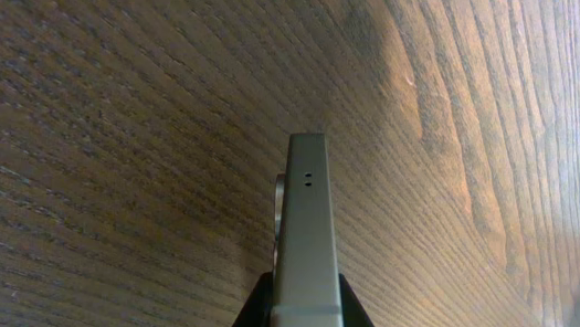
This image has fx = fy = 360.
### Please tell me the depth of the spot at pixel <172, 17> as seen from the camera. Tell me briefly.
The estimated depth of the spot at pixel <172, 17> from the camera is 78mm.

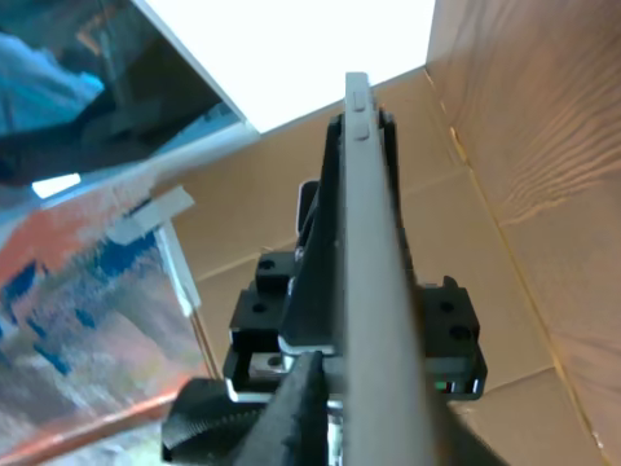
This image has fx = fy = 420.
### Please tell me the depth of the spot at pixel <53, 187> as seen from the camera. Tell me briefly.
The estimated depth of the spot at pixel <53, 187> from the camera is 898mm.

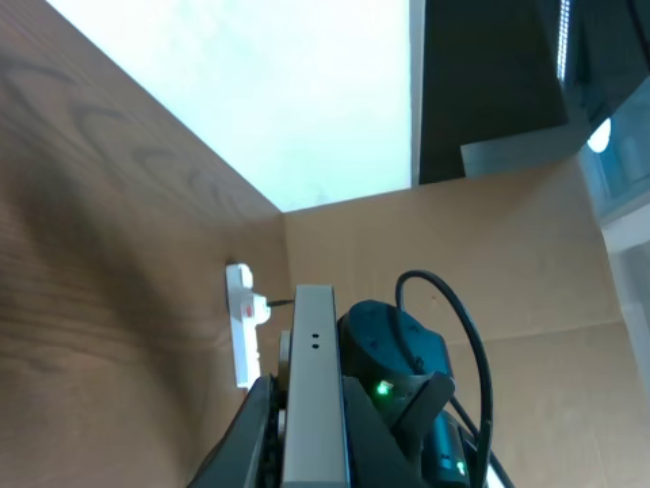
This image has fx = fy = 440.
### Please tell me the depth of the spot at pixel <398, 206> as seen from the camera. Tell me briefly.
The estimated depth of the spot at pixel <398, 206> from the camera is 1159mm.

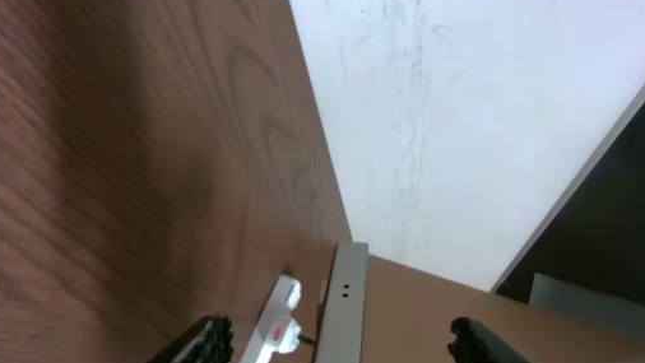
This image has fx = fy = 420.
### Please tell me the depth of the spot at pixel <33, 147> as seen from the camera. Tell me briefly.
The estimated depth of the spot at pixel <33, 147> from the camera is 245mm.

